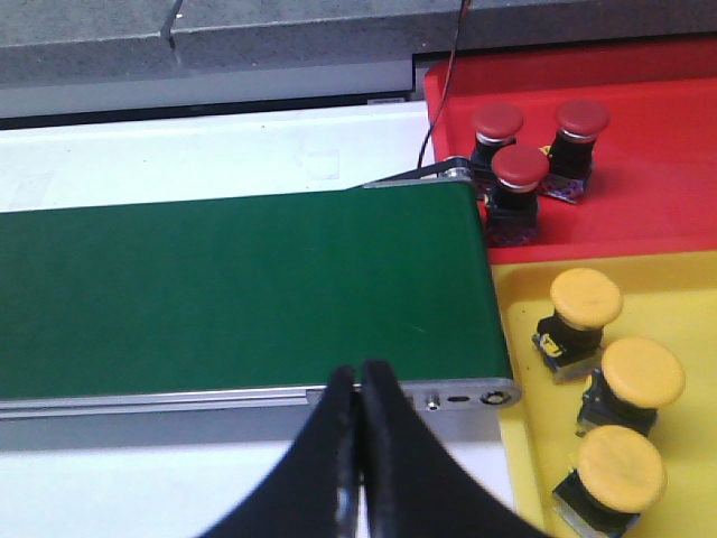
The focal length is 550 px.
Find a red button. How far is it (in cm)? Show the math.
Location: (496, 120)
Edge pixels: (473, 119), (522, 119)
Span in the image = 522 - 473 = 49 px
Physical span ≈ 3.5 cm
Depth = focal length * physical span / span in the image = 550 * 3.5 / 49 = 39.3 cm
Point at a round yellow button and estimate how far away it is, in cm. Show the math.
Location: (643, 374)
Edge pixels: (643, 337), (643, 407)
Span in the image = 407 - 337 = 70 px
Physical span ≈ 3.6 cm
Depth = focal length * physical span / span in the image = 550 * 3.6 / 70 = 28.3 cm
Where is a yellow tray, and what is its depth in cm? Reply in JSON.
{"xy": [668, 288], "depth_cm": 38.9}
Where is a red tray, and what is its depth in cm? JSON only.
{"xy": [648, 202], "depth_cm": 44.4}
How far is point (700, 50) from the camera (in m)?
0.516
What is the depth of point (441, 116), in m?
0.492
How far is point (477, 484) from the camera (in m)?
0.071
